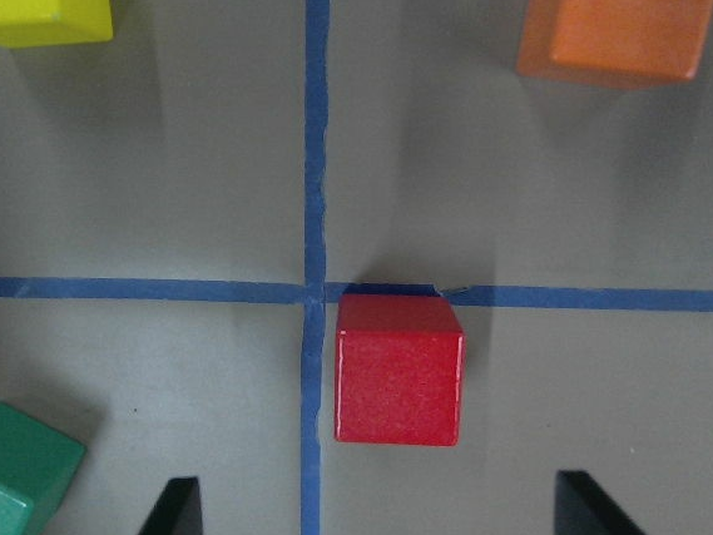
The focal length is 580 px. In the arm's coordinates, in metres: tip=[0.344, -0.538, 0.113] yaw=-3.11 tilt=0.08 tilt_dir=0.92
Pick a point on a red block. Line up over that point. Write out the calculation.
Red block: pixel (399, 365)
Spot straight below the gripper: (370, 396)
Offset right in the picture: about 0.011 m
Offset up in the picture: about 0.013 m
Picture right, in the arm's axes = (cos(yaw), sin(yaw)) = (cos(-3.11), sin(-3.11)) = (-1.000, -0.032)
Picture up, in the arm's axes = (-sin(yaw), cos(yaw)) = (0.032, -1.000)
Move = offset right * picture right + offset up * picture up = 0.011 * (-1.000, -0.032) + 0.013 * (0.032, -1.000) = (-0.011, -0.013) m
Target = tip + move = (0.344, -0.538) + (-0.011, -0.013) = (0.333, -0.551) m
Length of the move = sqrt((-0.011)^2 + (-0.013)^2) = 0.017 m
Already lined up (within 0.02 m)? 0.017 < 0.02, so yes
